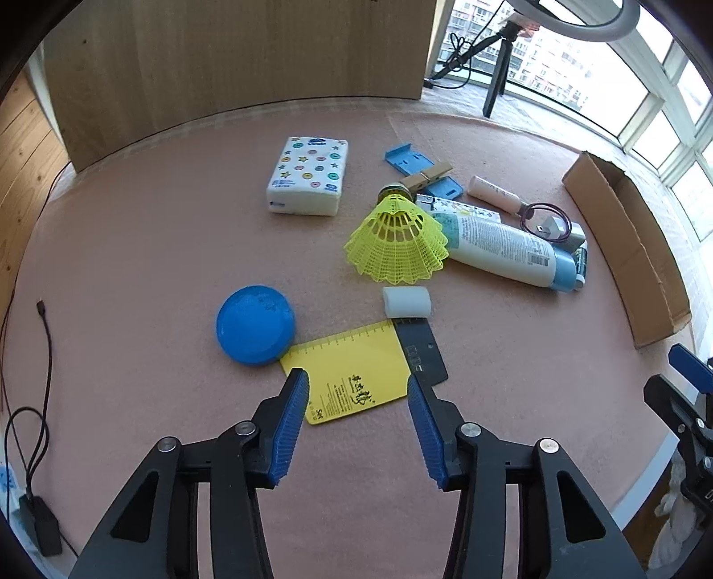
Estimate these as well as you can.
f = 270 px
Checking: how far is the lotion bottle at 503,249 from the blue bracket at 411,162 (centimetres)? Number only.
12.4

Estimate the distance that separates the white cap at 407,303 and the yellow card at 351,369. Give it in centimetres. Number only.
5.3

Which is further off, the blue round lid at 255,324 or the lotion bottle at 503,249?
lotion bottle

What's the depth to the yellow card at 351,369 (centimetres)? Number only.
16.2

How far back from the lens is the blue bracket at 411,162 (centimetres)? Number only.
23.6

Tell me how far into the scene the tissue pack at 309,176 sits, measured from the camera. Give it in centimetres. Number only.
18.2

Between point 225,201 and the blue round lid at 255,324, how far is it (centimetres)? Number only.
12.4

